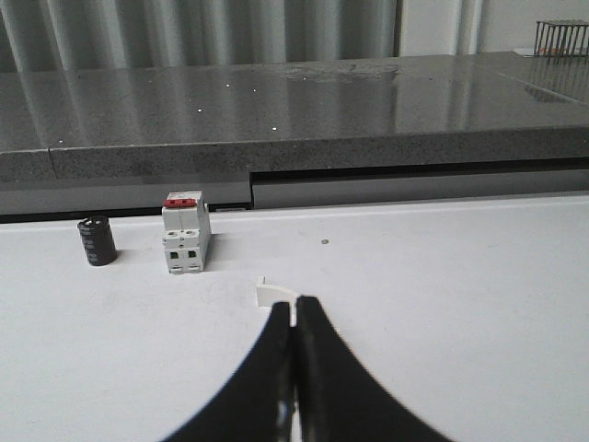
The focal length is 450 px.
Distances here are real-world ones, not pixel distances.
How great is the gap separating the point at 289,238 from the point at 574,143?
0.364m

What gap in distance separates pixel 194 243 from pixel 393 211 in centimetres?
26.0

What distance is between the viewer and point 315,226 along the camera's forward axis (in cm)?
55.0

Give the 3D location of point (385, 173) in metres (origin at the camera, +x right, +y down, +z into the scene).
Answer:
(0.123, -0.048, 0.596)

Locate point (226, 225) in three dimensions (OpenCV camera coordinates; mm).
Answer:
(-80, 18, 558)

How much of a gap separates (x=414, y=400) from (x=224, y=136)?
0.365 metres

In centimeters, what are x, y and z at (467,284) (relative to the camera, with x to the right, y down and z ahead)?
(16.8, 7.0, 43.4)

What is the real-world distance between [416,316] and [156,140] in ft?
1.176

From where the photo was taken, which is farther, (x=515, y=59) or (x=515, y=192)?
(x=515, y=59)

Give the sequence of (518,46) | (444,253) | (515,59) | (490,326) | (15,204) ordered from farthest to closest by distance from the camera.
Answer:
(518,46) → (515,59) → (15,204) → (444,253) → (490,326)

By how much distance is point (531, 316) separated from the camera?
15.35 inches

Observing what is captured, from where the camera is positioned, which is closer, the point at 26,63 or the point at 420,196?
the point at 420,196

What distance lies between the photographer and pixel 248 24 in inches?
41.52

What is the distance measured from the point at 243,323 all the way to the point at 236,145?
0.225 metres

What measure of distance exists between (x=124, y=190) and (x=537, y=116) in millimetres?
532

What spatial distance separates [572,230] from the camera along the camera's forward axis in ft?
1.690

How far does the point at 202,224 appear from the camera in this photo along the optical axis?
1.556 ft

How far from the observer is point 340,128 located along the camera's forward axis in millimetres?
571

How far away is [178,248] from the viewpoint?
1.481 feet

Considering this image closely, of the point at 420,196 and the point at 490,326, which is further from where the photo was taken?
the point at 420,196

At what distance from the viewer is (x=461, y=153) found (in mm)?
552

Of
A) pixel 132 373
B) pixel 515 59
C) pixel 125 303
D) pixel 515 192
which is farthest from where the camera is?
pixel 515 59

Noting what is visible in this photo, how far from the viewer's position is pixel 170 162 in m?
0.541
